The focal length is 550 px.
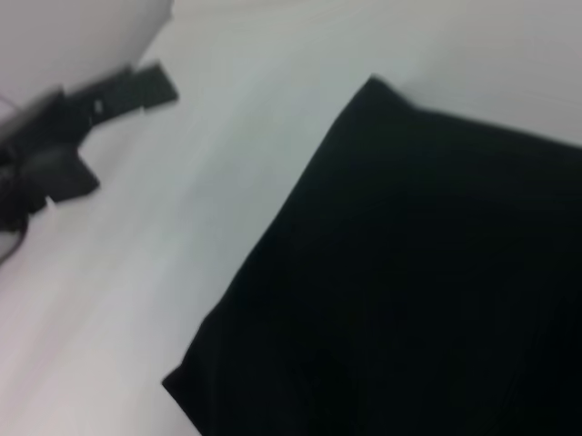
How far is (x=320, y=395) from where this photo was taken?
0.981 feet

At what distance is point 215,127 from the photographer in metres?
0.52

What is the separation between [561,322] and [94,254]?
0.43m

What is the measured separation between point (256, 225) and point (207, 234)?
5.4 centimetres

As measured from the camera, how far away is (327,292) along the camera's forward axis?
332 millimetres

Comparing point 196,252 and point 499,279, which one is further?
point 196,252

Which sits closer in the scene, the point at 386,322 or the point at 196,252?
the point at 386,322

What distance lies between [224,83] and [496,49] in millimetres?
289

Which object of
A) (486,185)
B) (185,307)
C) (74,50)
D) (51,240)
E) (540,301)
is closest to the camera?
(540,301)

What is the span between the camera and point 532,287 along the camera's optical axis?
0.848ft

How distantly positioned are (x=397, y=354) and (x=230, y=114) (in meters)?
0.31

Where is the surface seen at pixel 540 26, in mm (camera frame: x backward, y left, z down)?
(-337, -148, -117)

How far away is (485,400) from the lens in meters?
0.25

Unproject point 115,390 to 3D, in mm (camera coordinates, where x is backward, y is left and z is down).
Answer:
(-411, 134, 126)

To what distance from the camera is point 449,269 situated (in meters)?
0.29

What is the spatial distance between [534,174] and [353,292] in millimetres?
116

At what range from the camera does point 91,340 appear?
0.47 metres

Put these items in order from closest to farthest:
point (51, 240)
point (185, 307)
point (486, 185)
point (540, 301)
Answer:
point (540, 301)
point (486, 185)
point (185, 307)
point (51, 240)

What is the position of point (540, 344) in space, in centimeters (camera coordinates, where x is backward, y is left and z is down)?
(-24.5, -10.7, 5.5)

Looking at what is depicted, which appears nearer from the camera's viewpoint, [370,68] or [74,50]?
[370,68]

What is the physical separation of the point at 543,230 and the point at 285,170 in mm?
204

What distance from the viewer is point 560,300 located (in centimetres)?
24.8

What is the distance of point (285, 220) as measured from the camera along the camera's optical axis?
38.7 cm
